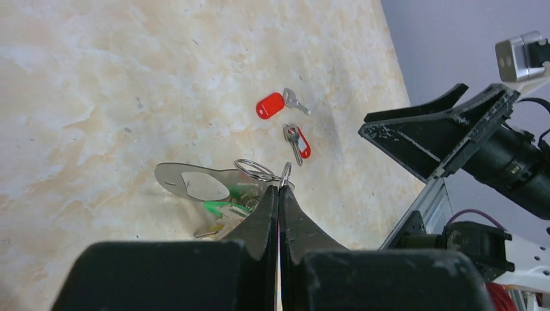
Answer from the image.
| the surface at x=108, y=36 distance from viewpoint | 0.227 m |
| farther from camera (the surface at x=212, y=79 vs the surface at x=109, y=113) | the surface at x=212, y=79 |
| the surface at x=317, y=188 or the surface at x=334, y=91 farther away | the surface at x=334, y=91 |
